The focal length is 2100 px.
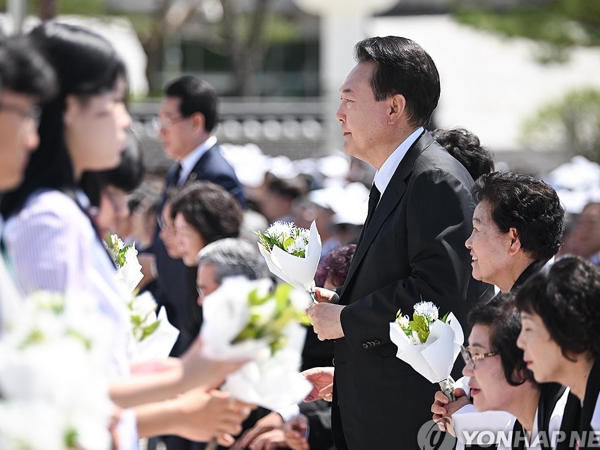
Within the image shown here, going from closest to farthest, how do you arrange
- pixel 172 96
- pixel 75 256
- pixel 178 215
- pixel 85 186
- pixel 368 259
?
1. pixel 75 256
2. pixel 85 186
3. pixel 368 259
4. pixel 178 215
5. pixel 172 96

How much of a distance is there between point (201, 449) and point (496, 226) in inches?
155

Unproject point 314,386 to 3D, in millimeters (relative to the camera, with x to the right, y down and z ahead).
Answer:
(60, 654, 8509)

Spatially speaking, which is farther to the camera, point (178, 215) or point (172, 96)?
point (172, 96)

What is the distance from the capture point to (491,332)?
6.80 m

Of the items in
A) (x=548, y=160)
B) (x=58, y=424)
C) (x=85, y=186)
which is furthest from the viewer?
(x=548, y=160)

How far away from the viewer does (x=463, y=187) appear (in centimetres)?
778

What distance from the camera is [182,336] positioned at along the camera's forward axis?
1163 centimetres

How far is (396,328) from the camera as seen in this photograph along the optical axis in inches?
276

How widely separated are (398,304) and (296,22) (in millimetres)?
64943

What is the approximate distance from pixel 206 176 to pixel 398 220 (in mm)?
5340

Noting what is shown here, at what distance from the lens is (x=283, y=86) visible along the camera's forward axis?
7188cm

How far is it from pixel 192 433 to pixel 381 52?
9.77ft

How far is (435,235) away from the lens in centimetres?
746

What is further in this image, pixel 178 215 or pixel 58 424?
pixel 178 215

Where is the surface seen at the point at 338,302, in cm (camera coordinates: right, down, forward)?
(15, 30, 808)

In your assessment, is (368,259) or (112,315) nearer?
(112,315)

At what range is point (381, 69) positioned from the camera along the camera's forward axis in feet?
25.8

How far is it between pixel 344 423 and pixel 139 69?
205 ft

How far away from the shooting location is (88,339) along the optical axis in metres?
4.53

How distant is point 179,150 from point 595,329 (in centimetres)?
750

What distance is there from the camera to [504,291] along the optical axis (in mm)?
7505

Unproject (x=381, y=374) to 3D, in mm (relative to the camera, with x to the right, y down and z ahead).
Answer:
(296, 540, 7586)
